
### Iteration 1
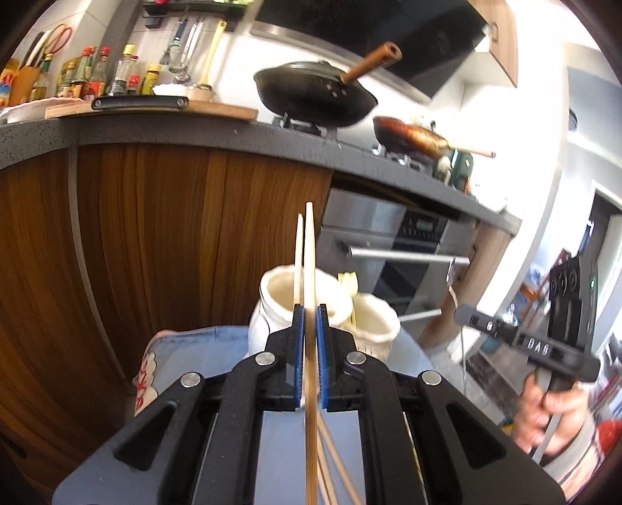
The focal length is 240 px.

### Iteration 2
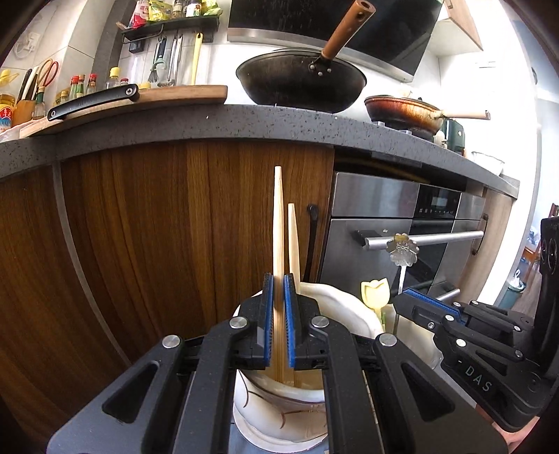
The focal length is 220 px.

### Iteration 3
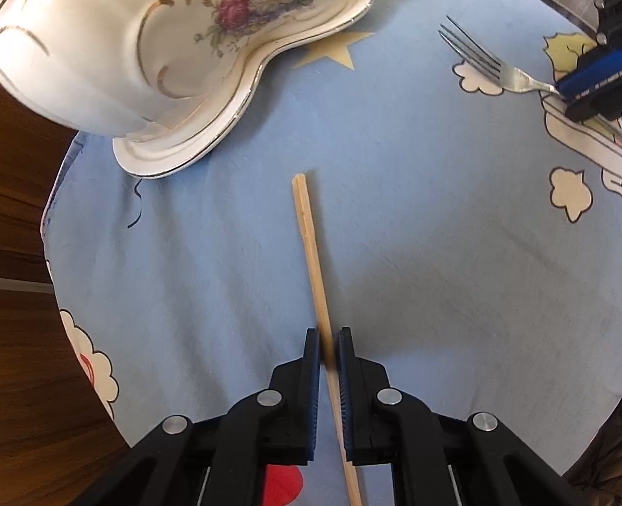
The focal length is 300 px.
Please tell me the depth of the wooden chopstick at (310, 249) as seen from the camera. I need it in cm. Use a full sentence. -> Seen from the camera, the wooden chopstick at (310, 249) lies at a depth of 12.9 centimetres.
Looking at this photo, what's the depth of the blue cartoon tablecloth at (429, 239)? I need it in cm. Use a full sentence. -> By my estimate, the blue cartoon tablecloth at (429, 239) is 12.2 centimetres from the camera.
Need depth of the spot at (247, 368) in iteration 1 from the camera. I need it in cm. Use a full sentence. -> The camera is separated from the spot at (247, 368) in iteration 1 by 7.4 centimetres.
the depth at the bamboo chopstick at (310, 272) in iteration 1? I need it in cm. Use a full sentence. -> The range from the camera to the bamboo chopstick at (310, 272) in iteration 1 is 13.7 centimetres.
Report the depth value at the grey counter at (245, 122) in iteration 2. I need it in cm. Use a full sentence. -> From where the picture was taken, the grey counter at (245, 122) in iteration 2 is about 24.0 centimetres away.
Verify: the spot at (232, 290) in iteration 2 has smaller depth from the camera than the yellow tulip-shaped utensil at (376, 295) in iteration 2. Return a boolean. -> False
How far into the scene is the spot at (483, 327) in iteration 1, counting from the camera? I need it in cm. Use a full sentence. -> Measured from the camera, the spot at (483, 327) in iteration 1 is 17.4 centimetres away.
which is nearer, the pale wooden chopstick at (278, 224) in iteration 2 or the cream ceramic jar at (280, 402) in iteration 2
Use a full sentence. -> Of the pale wooden chopstick at (278, 224) in iteration 2 and the cream ceramic jar at (280, 402) in iteration 2, the lower depth value goes to the cream ceramic jar.
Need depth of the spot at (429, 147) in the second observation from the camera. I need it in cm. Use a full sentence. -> The distance between the lens and the spot at (429, 147) in the second observation is 30.3 centimetres.
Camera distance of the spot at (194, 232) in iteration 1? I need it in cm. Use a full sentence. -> The distance from the camera to the spot at (194, 232) in iteration 1 comes out to 37.9 centimetres.
